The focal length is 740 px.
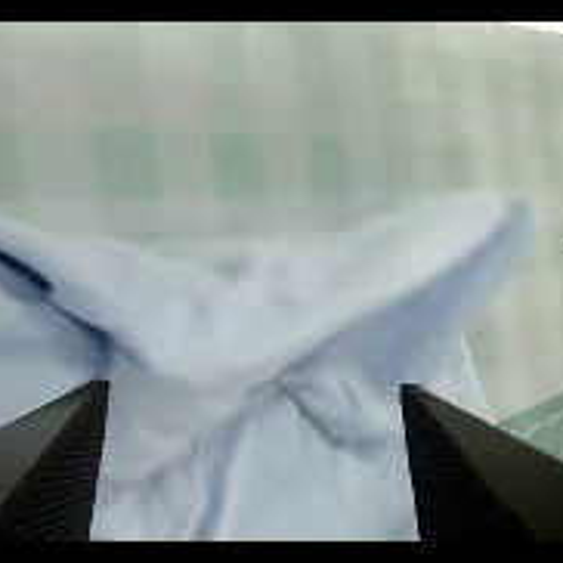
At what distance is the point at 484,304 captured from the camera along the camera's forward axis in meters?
0.57

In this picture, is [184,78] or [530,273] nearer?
[184,78]

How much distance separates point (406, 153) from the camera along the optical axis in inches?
20.51

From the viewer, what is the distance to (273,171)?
439 millimetres

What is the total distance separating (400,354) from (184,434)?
6.97 inches

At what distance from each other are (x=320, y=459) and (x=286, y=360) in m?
0.07

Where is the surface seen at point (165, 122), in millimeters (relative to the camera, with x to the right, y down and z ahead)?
(-61, -84, 392)

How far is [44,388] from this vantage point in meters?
0.34

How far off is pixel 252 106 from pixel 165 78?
0.193ft

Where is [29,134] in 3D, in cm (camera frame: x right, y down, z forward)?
(-11.6, -6.8, 34.2)

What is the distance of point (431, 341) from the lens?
52.2 cm

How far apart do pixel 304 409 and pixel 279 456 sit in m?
0.03

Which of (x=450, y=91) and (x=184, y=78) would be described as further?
(x=450, y=91)

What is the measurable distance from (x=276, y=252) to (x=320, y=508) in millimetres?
156

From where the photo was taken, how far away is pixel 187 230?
0.39m

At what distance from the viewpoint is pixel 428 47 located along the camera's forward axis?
548 millimetres

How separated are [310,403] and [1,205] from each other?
8.27 inches

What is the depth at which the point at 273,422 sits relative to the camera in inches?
16.62

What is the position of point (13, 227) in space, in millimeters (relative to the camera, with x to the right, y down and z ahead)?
(-120, -24, 332)

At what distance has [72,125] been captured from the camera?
0.36 m
